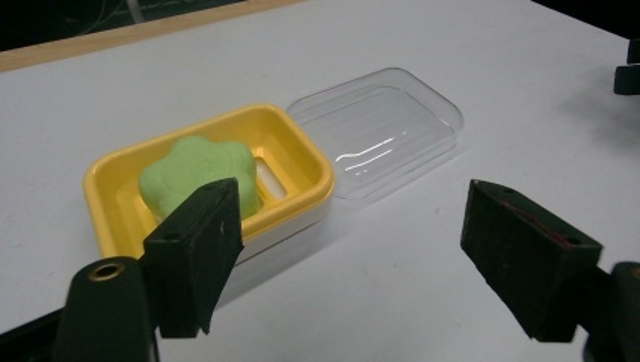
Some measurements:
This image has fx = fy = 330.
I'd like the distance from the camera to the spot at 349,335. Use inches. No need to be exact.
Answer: 10in
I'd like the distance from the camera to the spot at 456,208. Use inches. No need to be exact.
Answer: 13in
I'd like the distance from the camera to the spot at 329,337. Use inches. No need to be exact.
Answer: 10in
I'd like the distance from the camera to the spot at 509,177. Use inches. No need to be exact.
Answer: 15in
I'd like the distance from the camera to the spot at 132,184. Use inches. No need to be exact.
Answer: 11in
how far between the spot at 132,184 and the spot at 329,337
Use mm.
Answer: 212mm
